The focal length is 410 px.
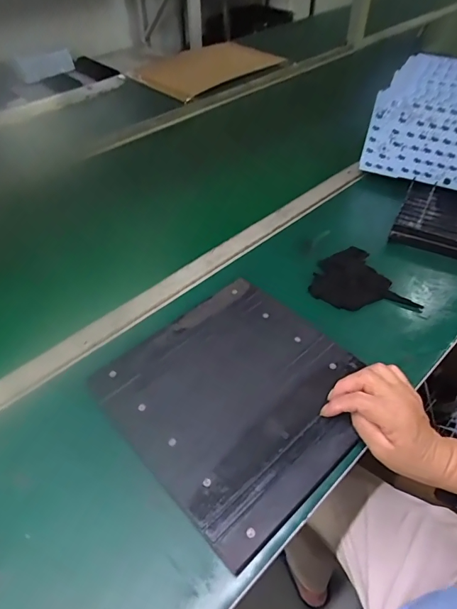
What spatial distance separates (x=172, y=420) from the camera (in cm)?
43.3

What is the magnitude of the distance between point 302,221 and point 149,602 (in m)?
0.560

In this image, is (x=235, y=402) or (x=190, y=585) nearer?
(x=190, y=585)

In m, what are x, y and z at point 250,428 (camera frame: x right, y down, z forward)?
(0.023, 0.127, 0.425)

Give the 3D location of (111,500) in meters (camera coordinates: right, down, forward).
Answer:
(-0.109, 0.183, 0.388)

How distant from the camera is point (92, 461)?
1.334ft

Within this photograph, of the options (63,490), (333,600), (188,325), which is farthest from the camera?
(333,600)

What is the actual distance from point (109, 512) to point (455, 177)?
711 millimetres

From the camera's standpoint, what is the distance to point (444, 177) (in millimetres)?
702

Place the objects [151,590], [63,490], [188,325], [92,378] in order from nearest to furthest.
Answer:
1. [151,590]
2. [63,490]
3. [92,378]
4. [188,325]

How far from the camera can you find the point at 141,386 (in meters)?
0.456

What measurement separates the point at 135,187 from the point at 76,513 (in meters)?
1.069

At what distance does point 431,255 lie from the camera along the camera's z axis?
2.030 ft

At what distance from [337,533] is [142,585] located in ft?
1.200

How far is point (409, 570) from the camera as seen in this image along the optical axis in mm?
538

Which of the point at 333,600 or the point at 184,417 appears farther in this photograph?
the point at 333,600

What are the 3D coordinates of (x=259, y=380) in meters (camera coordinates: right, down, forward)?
(0.034, 0.084, 0.458)

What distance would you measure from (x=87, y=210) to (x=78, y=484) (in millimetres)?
1130

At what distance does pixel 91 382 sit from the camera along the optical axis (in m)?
0.455

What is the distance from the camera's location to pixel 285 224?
0.708m

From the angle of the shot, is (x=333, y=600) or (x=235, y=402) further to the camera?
(x=333, y=600)

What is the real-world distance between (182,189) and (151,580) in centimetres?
114.9

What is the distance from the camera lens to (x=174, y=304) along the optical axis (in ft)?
1.857
